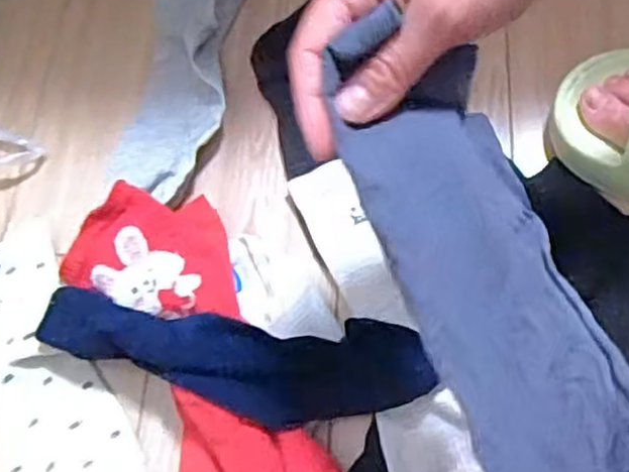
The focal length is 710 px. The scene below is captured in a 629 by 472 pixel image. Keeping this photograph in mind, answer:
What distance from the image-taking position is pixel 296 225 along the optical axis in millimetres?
509

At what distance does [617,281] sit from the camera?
45.2cm

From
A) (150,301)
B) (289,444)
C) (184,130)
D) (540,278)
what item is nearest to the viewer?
(540,278)

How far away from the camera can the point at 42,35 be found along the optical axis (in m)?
0.61

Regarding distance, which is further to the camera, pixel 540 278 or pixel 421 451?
pixel 421 451

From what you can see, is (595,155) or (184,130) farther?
(184,130)

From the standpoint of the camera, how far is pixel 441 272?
0.28m

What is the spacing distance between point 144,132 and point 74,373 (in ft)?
0.59

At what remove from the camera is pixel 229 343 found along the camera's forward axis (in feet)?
1.44

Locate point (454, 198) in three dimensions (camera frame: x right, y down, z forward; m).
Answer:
(0.059, -0.016, 0.294)

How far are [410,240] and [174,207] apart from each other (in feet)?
0.87

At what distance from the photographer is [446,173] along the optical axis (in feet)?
0.97

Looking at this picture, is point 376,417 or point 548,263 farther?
point 376,417

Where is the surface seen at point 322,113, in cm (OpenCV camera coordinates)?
(0.4, -5.1, 29.7)

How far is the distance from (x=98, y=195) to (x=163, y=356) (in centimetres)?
15.4

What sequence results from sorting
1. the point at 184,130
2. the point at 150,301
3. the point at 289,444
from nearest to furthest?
the point at 289,444
the point at 150,301
the point at 184,130

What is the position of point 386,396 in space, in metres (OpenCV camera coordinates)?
(0.045, 0.097, 0.444)

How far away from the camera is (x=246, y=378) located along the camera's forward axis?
441mm

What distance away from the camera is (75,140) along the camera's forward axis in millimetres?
566

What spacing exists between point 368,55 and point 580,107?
0.820 feet

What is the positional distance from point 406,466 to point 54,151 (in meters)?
0.34

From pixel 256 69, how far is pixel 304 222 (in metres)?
0.14

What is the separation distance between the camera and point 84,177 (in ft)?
1.81
